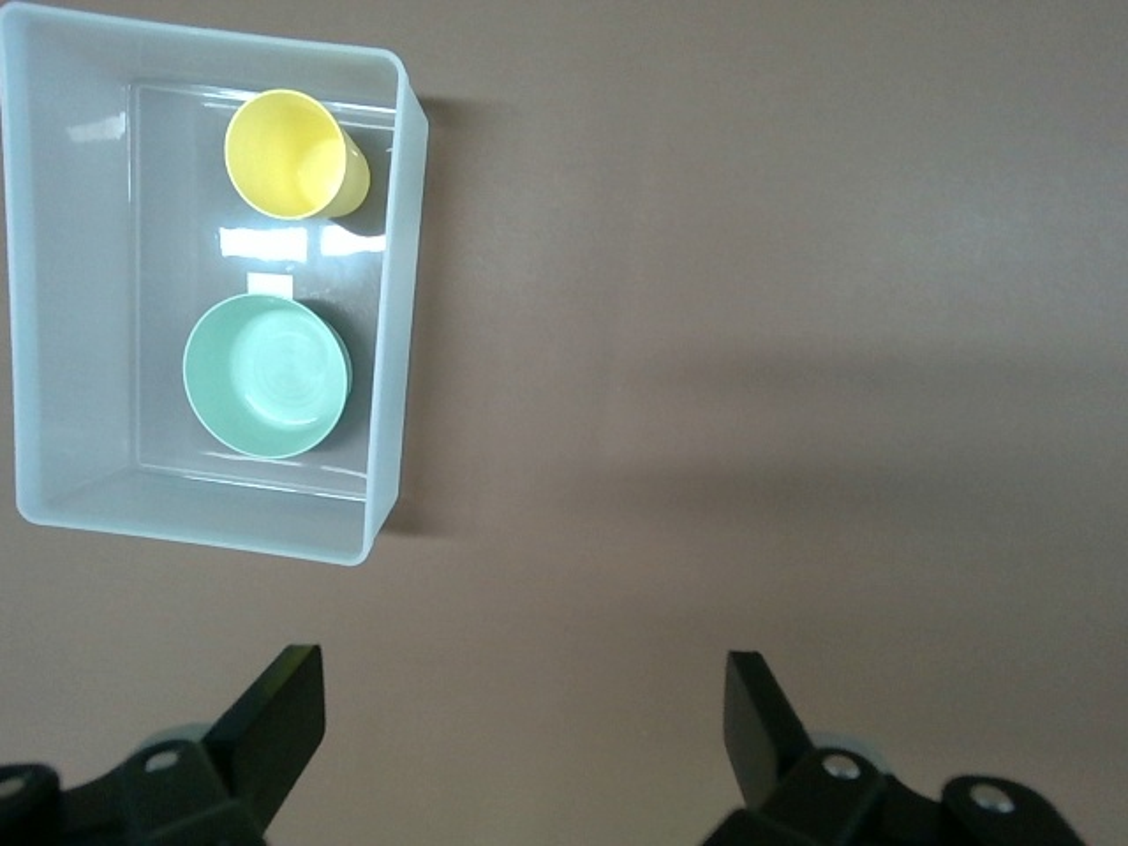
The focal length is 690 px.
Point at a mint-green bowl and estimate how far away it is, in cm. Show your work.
Position in the image: (267, 374)
Edge pixels: (267, 295), (267, 459)
Span in pixels = 459 - 295 = 164 px
True span: about 12.3 cm
Distance from the camera = focal length * true span / span in pixels = 690 * 12.3 / 164 = 51.8 cm
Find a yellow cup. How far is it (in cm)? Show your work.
Position in the image: (291, 154)
Edge pixels: (224, 154), (363, 154)
Span in pixels = 363 - 224 = 139 px
True span: about 8.8 cm
Distance from the camera = focal length * true span / span in pixels = 690 * 8.8 / 139 = 43.7 cm
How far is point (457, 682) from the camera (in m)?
0.580
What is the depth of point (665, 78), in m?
0.483
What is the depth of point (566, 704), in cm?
58.0
